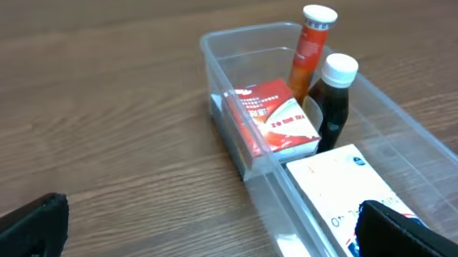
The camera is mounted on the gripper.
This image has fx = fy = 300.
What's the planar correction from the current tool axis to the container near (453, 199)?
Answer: 0.191 m to the right, 0.099 m down
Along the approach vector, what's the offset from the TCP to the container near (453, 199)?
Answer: 0.108 m
